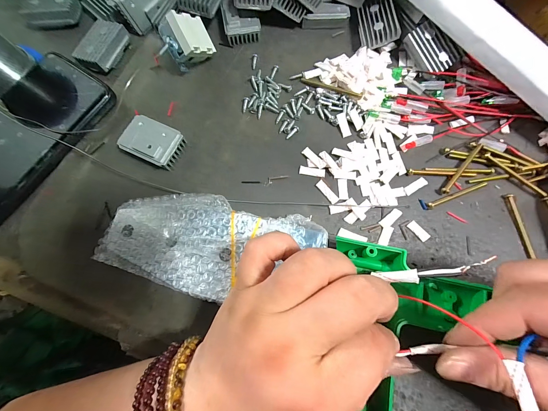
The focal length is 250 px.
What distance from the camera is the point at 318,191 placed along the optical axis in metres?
0.206

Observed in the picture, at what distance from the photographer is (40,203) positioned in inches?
7.81

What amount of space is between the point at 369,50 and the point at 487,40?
8.9 cm

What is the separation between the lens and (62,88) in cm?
26.2

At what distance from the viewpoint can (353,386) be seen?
0.102 metres

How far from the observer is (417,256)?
196mm

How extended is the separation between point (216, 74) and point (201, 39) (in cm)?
2.8

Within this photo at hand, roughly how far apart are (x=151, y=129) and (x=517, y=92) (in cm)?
29.8

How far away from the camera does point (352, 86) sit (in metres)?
0.226

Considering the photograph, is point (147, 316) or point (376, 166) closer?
point (147, 316)

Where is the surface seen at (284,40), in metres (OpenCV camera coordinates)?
(0.010, -0.162, 0.248)

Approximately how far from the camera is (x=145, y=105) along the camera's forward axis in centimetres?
22.6

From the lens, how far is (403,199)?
206mm

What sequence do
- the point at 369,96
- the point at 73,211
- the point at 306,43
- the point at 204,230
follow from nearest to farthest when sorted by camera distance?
the point at 204,230, the point at 73,211, the point at 369,96, the point at 306,43

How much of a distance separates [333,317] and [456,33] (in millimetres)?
249

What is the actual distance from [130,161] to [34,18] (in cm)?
18.3

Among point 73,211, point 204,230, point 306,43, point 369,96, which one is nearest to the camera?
point 204,230

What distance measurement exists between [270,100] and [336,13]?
110mm

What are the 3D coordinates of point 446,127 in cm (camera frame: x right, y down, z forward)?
(15.3, -6.9, 22.4)

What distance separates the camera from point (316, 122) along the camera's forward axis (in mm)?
224

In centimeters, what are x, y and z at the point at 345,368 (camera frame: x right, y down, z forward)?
(2.9, 6.6, 10.3)

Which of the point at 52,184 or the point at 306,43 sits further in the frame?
the point at 306,43

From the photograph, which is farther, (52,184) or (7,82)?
(7,82)
